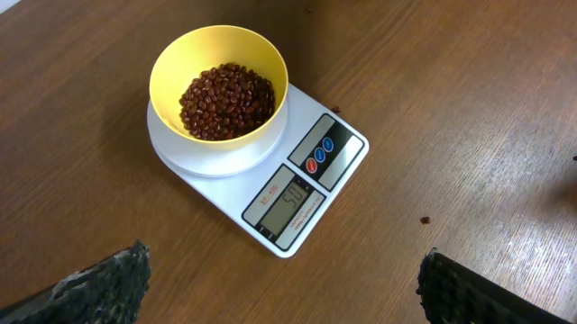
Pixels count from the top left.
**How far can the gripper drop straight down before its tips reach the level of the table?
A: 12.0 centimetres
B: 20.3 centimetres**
B

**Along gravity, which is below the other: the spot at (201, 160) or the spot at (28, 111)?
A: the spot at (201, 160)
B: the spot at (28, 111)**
B

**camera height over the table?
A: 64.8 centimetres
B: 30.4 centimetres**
B

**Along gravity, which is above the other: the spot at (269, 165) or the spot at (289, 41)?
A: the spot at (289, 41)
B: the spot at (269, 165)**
B

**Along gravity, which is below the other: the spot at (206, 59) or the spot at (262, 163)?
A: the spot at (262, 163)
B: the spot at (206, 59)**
A

